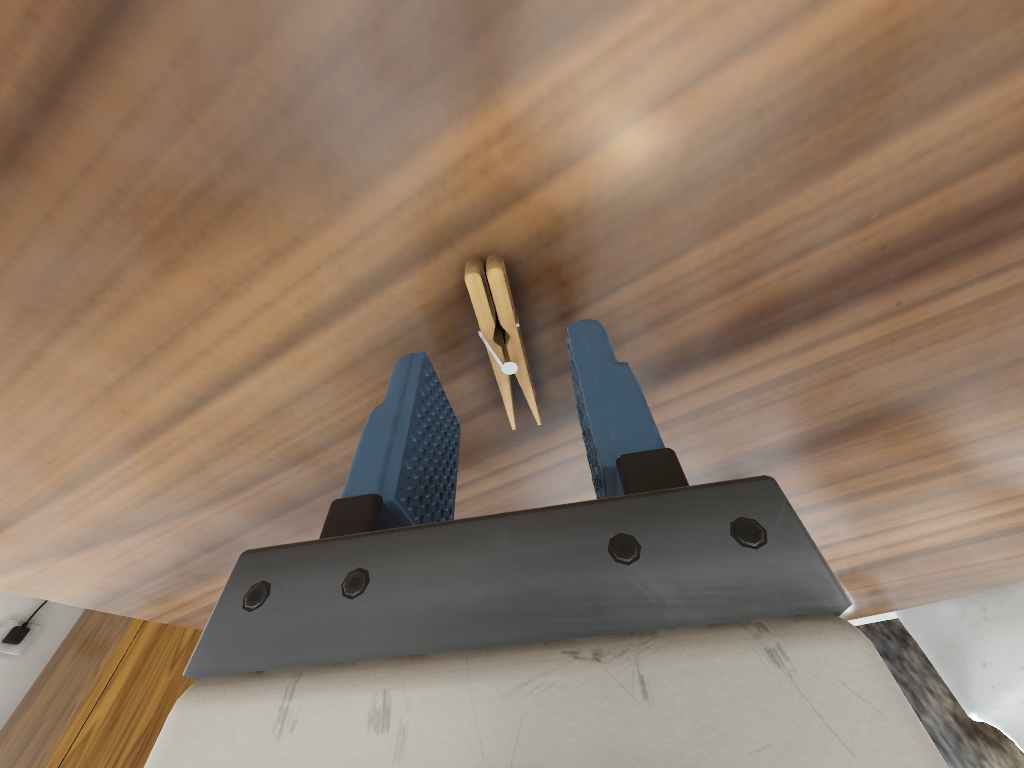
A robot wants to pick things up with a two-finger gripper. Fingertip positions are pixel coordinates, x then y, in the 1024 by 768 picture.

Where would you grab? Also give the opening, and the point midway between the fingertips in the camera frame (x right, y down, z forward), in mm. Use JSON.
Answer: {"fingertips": [[461, 356], [554, 339]], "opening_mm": 35, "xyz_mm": [-2, -13, 145]}

